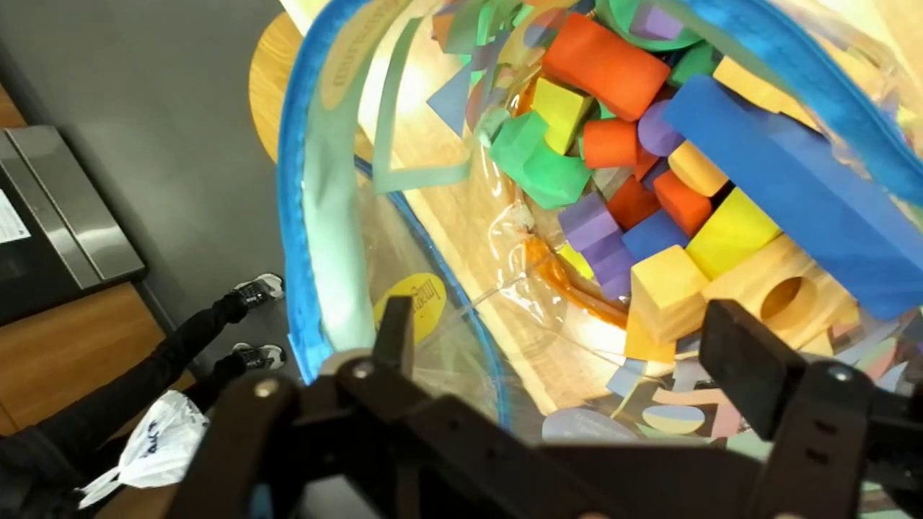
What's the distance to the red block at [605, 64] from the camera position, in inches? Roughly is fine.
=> About 14 inches.
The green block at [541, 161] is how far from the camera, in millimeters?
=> About 434 millimeters.
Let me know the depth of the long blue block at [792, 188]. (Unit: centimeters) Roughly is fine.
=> About 29 centimeters.
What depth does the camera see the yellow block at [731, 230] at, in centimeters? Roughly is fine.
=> About 34 centimeters.
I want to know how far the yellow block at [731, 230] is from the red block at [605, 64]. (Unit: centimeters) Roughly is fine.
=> About 13 centimeters.
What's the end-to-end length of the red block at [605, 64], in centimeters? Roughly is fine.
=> About 8 centimeters.
